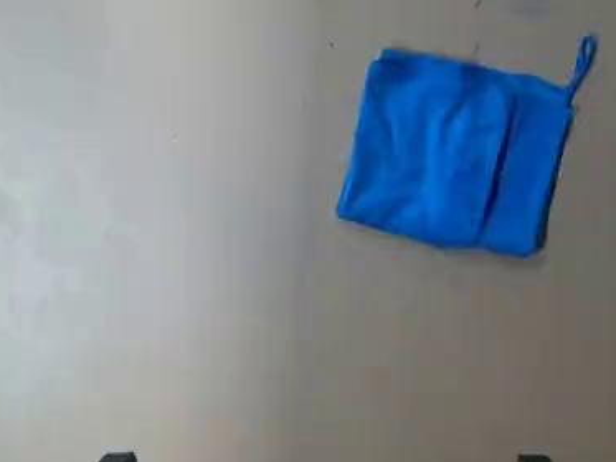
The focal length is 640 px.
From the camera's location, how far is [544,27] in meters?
0.501

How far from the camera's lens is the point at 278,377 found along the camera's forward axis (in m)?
0.591

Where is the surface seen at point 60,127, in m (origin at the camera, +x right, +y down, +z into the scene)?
(-0.214, -0.090, 0.578)

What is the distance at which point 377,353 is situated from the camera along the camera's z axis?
57.3 cm

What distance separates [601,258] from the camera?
0.527m

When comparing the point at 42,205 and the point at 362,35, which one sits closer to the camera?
the point at 362,35

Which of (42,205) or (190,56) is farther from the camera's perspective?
(42,205)

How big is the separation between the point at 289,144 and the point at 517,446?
0.342 metres

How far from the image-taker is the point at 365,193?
1.760 ft

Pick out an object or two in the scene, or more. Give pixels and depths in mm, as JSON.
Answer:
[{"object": "dishcloth", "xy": [456, 150], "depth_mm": 519}]

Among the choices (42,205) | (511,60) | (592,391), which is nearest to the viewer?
(511,60)

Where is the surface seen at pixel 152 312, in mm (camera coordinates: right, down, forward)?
(-140, 75, 597)

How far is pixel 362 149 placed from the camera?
1.744 feet

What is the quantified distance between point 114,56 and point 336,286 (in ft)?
0.894

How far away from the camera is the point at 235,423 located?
1.987 ft

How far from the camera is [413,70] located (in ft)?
1.692

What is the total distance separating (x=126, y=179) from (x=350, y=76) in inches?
8.51

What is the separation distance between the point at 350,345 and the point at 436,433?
0.377ft
